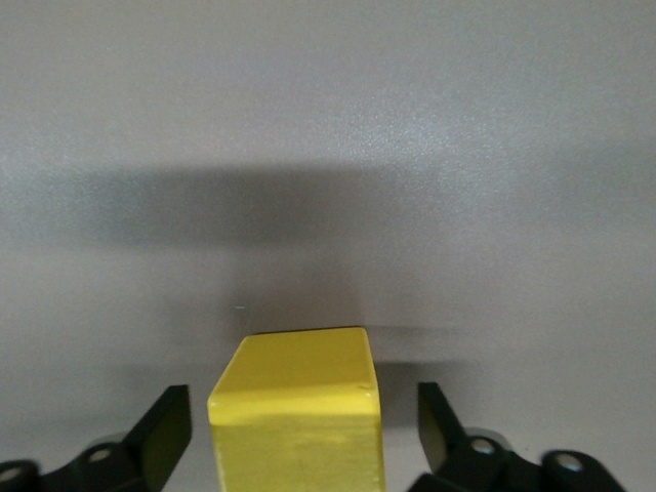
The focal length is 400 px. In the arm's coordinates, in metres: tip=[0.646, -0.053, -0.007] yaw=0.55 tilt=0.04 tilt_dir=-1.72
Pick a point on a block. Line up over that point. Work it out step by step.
Block: at (299, 410)
Where the gripper would land: (304, 391)
Gap right in the picture: about 0.003 m
Gap up in the picture: about 0.019 m, after correcting for the viewing angle (in raw pixels, the point is below the landing spot)
Picture right, in the arm's axes = (cos(yaw), sin(yaw)) = (cos(0.55), sin(0.55)) = (0.853, 0.523)
Picture up, in the arm's axes = (-sin(yaw), cos(yaw)) = (-0.523, 0.853)
Move = gap right * picture right + gap up * picture up = 0.003 * (0.853, 0.523) + 0.019 * (-0.523, 0.853) = (-0.007, 0.018) m
Goal = tip + move = (0.646, -0.053) + (-0.007, 0.018) = (0.639, -0.035) m
Distance to move = sqrt((-0.007)^2 + 0.018^2) = 0.019 m
Lined up before moving (within 0.02 m)? 0.019 < 0.02, so yes
